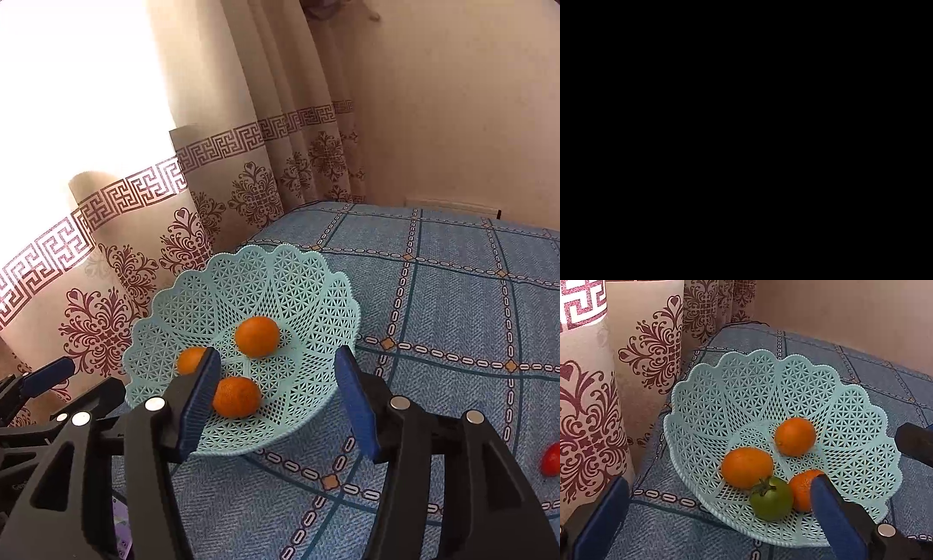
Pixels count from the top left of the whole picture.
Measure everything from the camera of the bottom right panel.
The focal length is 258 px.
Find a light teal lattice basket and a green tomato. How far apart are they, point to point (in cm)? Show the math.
Light teal lattice basket: pixel (762, 357), depth ≈ 28.6 cm
Green tomato: pixel (770, 499), depth ≈ 17.4 cm
Offset in the image plane ≈ 12.3 cm
Depth offset = 28.6 - 17.4 = 11.2 cm
Distance = sqrt(offset in the image plane^2 + depth offset^2) = sqrt(12.3^2 + 11.2^2) = 16.6 cm
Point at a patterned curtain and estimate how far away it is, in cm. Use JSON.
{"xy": [574, 428], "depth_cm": 17.0}
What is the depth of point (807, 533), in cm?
16.5
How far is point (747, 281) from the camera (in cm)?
67.9
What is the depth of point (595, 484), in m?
0.212
